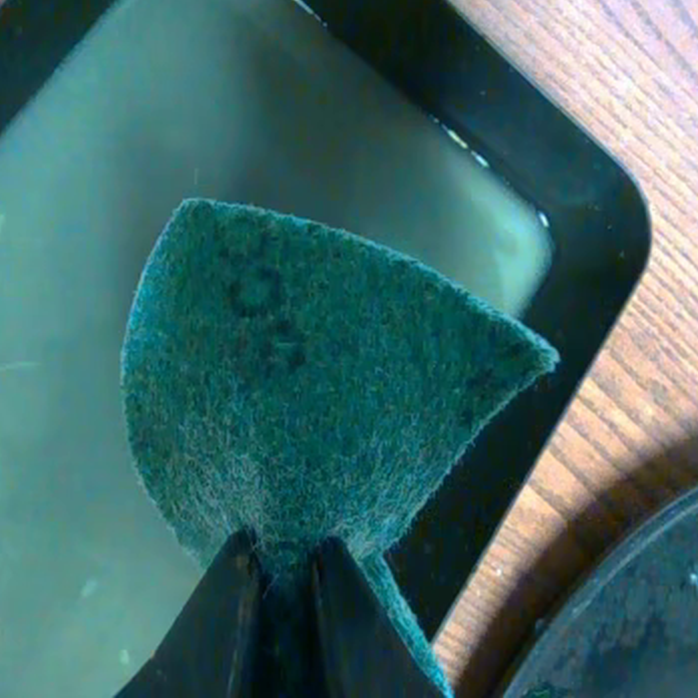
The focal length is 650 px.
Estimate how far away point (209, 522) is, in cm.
9.7
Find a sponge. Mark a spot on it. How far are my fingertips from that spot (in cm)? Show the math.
Where the fingertips would meet: pixel (277, 569), depth ≈ 9.5 cm
Sponge: pixel (309, 378), depth ≈ 9.4 cm
Forward = object depth − fingertip depth = 9.4 − 9.5 = -0.1 cm
Right of the fingertips ≈ 0.5 cm
Down from the fingertips ≈ -2.8 cm
Total distance = √(forward² + right² + down²) = √((-0.1)² + 0.5² + (-2.8)²) = 2.8 cm
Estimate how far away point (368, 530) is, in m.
0.093
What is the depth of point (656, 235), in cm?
25.6
